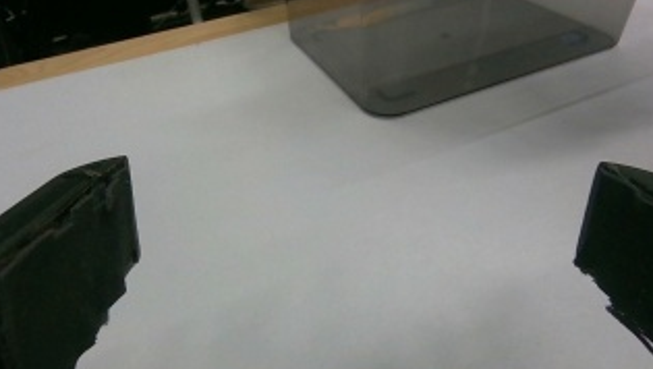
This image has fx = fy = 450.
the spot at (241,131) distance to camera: 292 mm.
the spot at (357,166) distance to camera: 260 mm.
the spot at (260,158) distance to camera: 271 mm.
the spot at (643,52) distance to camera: 340 mm.
